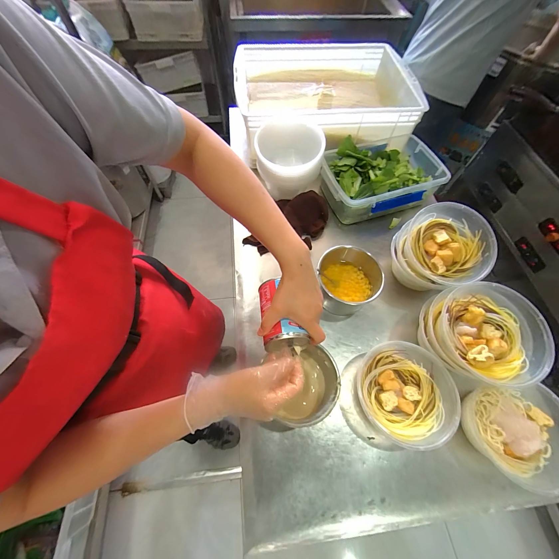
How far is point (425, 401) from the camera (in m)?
0.42
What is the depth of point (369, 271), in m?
0.50
